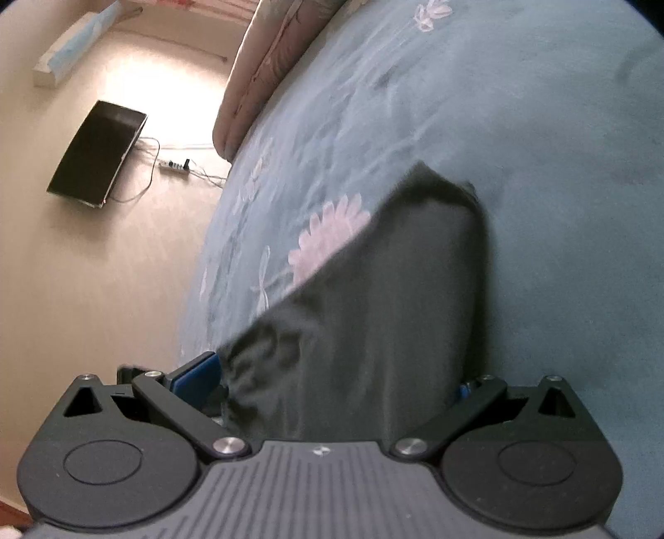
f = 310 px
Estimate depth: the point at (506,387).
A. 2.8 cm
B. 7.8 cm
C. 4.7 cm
B
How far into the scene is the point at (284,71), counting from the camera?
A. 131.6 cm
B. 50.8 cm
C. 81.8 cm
C
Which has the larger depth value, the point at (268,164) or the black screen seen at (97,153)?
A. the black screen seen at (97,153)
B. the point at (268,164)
A
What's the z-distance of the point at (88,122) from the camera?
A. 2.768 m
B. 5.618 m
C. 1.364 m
C
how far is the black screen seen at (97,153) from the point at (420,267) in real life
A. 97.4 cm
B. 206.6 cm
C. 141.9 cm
B
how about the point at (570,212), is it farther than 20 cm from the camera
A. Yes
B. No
B
